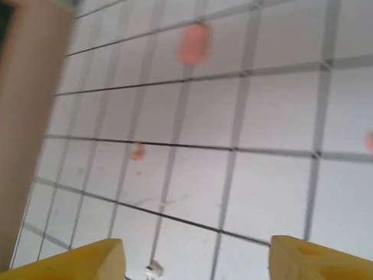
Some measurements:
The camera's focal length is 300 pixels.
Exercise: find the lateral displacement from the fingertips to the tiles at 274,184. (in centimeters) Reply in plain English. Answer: Relative to the jaws, the side-to-side position of the tiles at 274,184 is 9.0cm right.
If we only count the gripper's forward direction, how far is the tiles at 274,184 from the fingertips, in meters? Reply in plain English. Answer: Only counting the approach direction, the tiles at 274,184 is forward of the fingertip plane by 0.209m.
